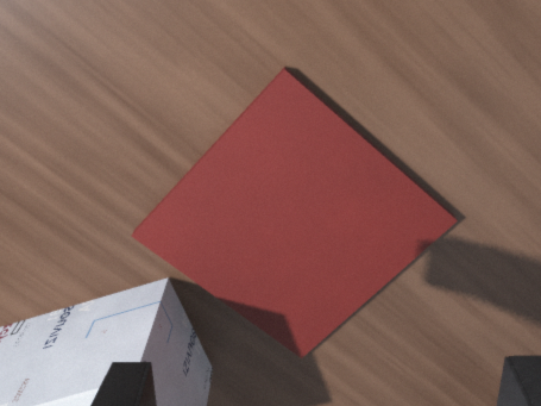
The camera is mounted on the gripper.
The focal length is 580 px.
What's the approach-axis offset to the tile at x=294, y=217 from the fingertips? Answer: Around 0.092 metres.
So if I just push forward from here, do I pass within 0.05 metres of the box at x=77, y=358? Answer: No.
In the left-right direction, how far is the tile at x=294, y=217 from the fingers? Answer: Left by 0.007 metres.
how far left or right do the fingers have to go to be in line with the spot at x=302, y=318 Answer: Left by 0.003 metres.
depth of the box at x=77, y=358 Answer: Around 0.210 metres.
